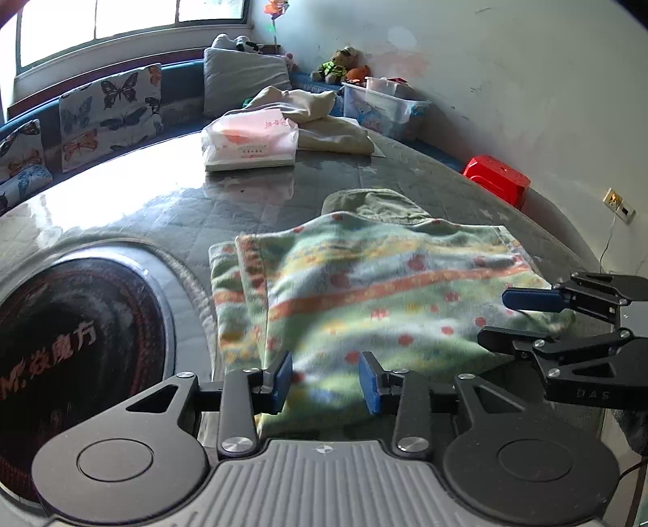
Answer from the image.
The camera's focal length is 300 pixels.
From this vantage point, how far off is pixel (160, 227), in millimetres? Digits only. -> 270
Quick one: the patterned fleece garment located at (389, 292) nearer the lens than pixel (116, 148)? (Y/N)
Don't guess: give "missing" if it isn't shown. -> Y
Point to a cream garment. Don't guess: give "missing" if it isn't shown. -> (324, 122)
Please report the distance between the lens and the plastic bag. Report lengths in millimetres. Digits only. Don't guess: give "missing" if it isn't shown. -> 349
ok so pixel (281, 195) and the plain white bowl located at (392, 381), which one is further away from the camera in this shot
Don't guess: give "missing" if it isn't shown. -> missing
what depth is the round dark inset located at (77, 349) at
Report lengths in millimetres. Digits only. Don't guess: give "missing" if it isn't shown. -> 168
